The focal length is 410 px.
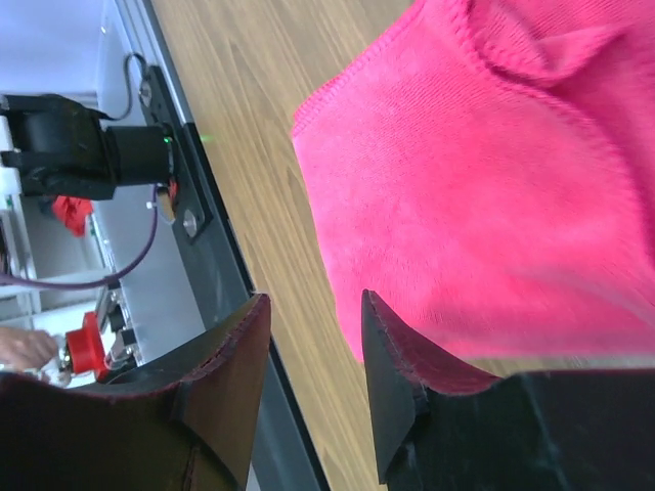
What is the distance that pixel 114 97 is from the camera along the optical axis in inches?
23.62

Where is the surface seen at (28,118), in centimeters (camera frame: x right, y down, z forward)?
(-25.1, -10.9, 33.3)

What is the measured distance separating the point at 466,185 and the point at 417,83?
0.046 metres

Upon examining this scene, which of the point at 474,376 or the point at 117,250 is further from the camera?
the point at 117,250

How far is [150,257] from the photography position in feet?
1.942

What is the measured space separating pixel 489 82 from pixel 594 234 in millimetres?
63

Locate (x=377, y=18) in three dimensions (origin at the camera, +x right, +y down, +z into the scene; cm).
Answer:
(2.4, -11.5, 20.1)

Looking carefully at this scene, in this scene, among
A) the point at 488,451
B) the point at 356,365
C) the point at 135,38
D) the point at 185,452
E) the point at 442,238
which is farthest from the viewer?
the point at 135,38

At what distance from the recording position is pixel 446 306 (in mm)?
176

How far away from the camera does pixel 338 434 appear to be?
11.71 inches

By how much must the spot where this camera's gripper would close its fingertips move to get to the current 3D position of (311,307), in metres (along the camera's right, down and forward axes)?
(-0.008, 0.023, 0.145)

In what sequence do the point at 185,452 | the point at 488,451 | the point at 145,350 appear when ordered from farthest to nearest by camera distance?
the point at 145,350 → the point at 185,452 → the point at 488,451

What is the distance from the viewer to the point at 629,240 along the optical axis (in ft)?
0.403

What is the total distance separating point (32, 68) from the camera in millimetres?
606

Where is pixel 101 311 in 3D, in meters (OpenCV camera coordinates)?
(-0.516, 0.143, 0.910)

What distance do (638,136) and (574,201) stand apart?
2.5cm

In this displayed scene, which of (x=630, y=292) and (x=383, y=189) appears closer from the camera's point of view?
(x=630, y=292)

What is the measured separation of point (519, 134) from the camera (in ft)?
0.463

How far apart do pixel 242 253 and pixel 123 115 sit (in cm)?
35.1

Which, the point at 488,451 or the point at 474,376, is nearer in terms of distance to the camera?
the point at 488,451

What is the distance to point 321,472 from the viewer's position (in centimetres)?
32.9

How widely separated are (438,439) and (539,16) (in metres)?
0.145

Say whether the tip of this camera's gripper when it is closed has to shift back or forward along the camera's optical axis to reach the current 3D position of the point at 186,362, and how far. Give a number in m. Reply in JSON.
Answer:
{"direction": "back", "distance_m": 0.066}

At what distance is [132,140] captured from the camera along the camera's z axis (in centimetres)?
39.3

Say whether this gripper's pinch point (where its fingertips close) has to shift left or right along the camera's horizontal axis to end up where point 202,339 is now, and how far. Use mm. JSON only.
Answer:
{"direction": "left", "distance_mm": 26}

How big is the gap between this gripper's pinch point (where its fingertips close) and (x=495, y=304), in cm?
7.2

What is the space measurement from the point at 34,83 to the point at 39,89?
14 mm
